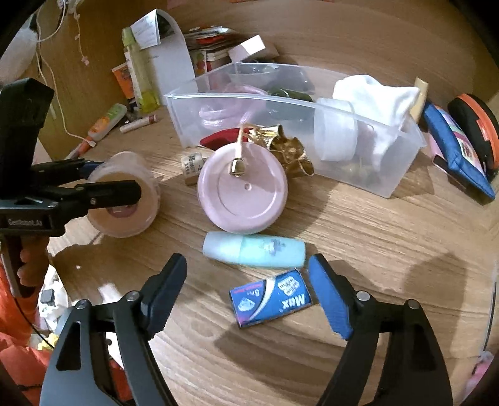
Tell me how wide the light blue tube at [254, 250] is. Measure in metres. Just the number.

0.022

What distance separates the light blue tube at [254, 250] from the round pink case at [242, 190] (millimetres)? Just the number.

39

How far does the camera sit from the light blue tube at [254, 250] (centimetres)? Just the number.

12.2

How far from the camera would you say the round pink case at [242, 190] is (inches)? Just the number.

4.7

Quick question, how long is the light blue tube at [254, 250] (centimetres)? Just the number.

7.1

